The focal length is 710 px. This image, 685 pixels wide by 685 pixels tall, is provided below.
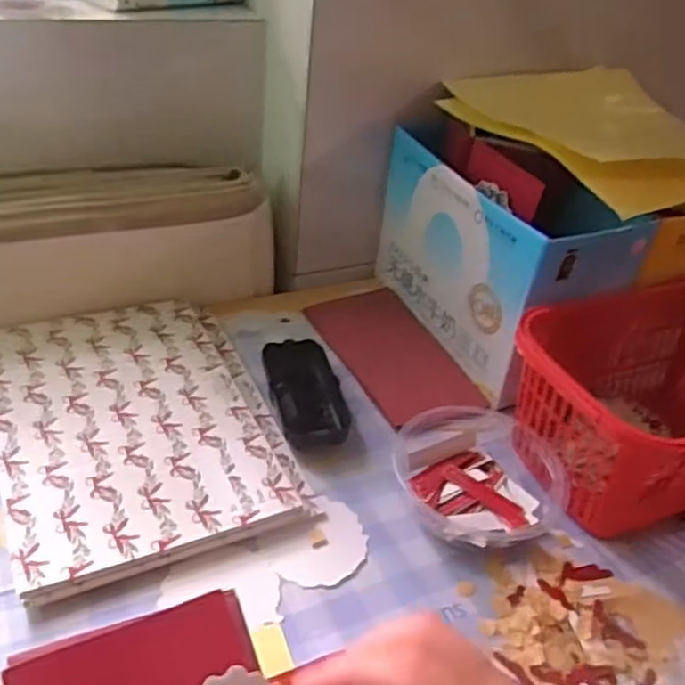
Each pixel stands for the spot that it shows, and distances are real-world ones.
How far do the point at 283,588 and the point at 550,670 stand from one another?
0.531 feet

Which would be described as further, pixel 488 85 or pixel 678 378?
pixel 488 85

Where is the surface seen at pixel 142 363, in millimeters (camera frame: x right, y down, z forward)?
(-159, 17, 563)

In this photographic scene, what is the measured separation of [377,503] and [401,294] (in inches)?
10.14

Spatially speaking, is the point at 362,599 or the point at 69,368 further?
the point at 69,368

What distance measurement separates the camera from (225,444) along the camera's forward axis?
1.653 ft

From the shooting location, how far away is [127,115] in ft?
2.170

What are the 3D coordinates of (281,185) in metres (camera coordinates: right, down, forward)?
(-0.058, -0.150, 0.682)

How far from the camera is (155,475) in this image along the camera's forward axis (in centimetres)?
47.4

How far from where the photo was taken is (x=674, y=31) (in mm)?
1125

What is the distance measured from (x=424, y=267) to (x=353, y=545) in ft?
0.916

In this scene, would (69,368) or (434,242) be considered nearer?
(69,368)

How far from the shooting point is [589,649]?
0.414 m

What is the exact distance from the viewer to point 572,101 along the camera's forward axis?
0.734 m

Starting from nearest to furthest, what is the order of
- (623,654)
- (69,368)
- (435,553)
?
(623,654) → (435,553) → (69,368)

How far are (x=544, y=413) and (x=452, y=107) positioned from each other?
0.898 feet

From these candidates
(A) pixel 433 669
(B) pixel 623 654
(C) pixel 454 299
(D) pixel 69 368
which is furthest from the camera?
(C) pixel 454 299

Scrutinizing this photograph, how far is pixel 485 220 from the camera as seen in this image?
1.783ft

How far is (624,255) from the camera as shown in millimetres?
535

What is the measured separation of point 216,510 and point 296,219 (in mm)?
314

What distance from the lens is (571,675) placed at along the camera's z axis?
0.403m

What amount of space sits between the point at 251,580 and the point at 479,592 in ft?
0.472

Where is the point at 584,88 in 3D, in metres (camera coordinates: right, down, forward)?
(0.245, -0.257, 0.726)
